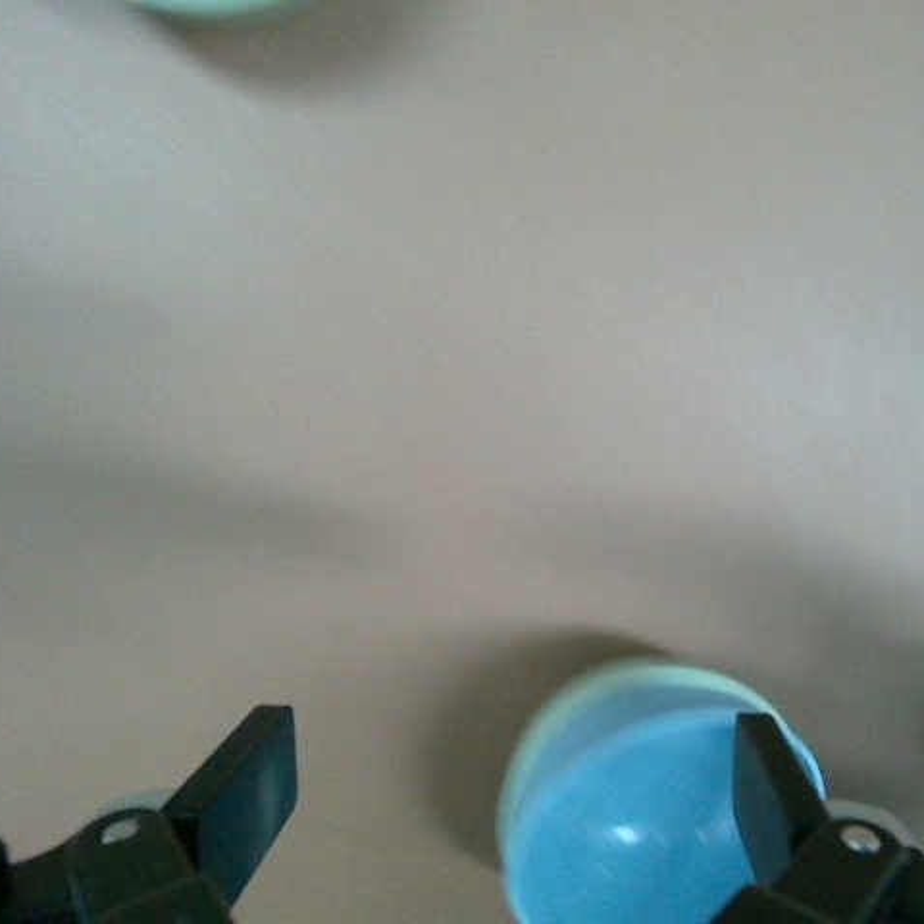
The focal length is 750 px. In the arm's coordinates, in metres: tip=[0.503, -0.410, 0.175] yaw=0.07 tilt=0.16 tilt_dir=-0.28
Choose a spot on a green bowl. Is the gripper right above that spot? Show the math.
Green bowl: pixel (553, 742)
Spot straight below the gripper: (480, 554)
Error right in the picture: about 0.024 m
Error up in the picture: about -0.067 m
Picture right, in the arm's axes = (cos(yaw), sin(yaw)) = (cos(0.07), sin(0.07)) = (0.998, 0.070)
Picture up, in the arm's axes = (-sin(yaw), cos(yaw)) = (-0.070, 0.998)
Move = error right * picture right + error up * picture up = 0.024 * (0.998, 0.070) + (-0.067) * (-0.070, 0.998) = (0.029, -0.065) m
Goal = tip + move = (0.503, -0.410) + (0.029, -0.065) = (0.532, -0.475) m
Length of the move = sqrt(0.029^2 + (-0.065)^2) = 0.071 m
Lined up (within 0.02 m)? 0.071 >= 0.02, so no
